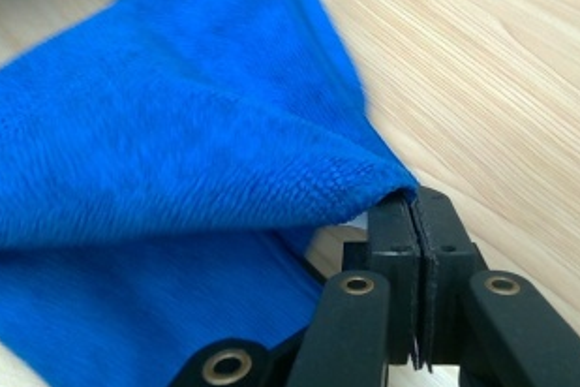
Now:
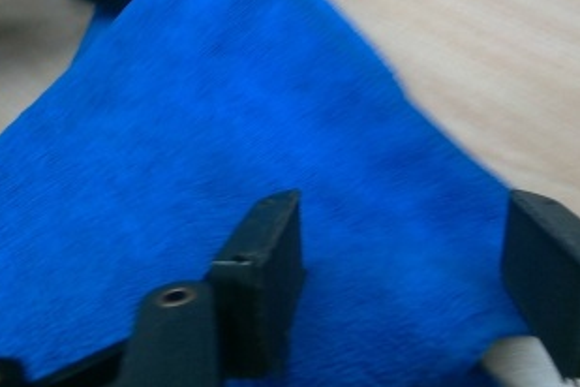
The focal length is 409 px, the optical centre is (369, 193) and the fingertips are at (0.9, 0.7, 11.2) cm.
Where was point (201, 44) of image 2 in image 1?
[208, 22]
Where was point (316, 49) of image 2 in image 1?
[305, 51]
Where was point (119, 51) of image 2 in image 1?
[143, 9]
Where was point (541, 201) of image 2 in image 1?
[430, 196]
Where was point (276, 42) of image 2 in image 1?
[270, 38]
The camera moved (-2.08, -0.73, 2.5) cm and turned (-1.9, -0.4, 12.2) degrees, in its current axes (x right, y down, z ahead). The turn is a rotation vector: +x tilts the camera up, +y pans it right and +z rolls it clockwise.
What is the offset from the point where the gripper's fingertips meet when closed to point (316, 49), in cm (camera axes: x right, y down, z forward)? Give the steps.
Same point in image 1: (305, 51)
Lens distortion: small
Without the rotation = (305, 51) rotated by (1.9, 0.4, -12.2) degrees = (277, 53)
Disparity in x = 277 - 316 = -39 px
Pixels from centre = 277 - 369 = -92 px
Depth = (focal length · move right - pixels from centre · move ahead) / disparity = (409 · (-2.08) - (-92) · 2.5) / (-39) = (-850.72 - (-230)) / (-39) = -620.72 / (-39) = 15.9 cm
Right of the camera = (x - centre x) · depth / focal length = (316 - 369) · 15.9 / 409 = -2.1 cm
Down from the camera = (y - centre y) · depth / focal length = (49 - 193) · 15.9 / 409 = -5.6 cm
From the fingertips = (right, down, depth) - fingertips = (-2.1, -5.6, 15.9) - (0.9, 0.7, 11.2) = (-3.0, -6.3, 4.7) cm
Would closing now pinch that exact spot? no
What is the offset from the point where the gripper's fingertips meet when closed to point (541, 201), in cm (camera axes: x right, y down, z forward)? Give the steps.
Same point in image 1: (430, 196)
Lens distortion: small
Without the rotation = (430, 196) rotated by (1.9, 0.4, -12.2) degrees = (431, 169)
Disparity in x = 431 - 541 = -110 px
Pixels from centre = 431 - 369 = 62 px
Depth = (focal length · move right - pixels from centre · move ahead) / disparity = (409 · (-2.08) - 62 · 2.5) / (-110) = (-850.72 - 155) / (-110) = -1005.72 / (-110) = 9.1 cm
Right of the camera = (x - centre x) · depth / focal length = (541 - 369) · 9.1 / 409 = 3.8 cm
Down from the camera = (y - centre y) · depth / focal length = (201 - 193) · 9.1 / 409 = 0.2 cm
From the fingertips = (right, down, depth) - fingertips = (3.8, 0.2, 9.1) - (0.9, 0.7, 11.2) = (2.9, -0.5, -2.1) cm
Would closing now pinch that exact spot? maybe
